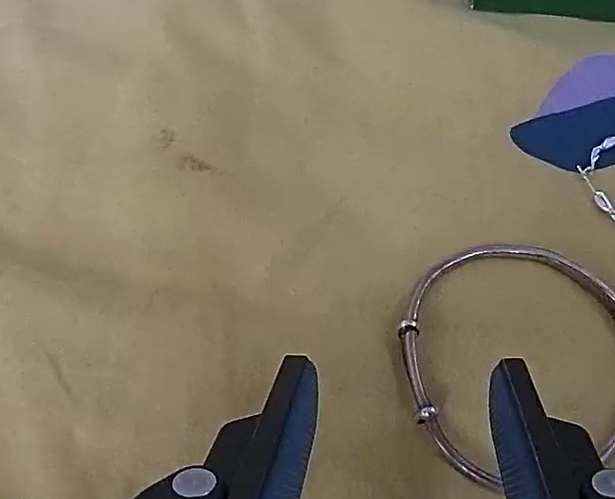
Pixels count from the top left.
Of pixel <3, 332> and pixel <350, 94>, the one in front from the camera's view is pixel <3, 332>.
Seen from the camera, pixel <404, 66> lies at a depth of 19.7 cm.
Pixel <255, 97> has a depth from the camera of 19.0 cm.
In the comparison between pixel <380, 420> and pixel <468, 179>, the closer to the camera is pixel <380, 420>.
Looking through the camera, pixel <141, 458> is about 12.9 cm away.
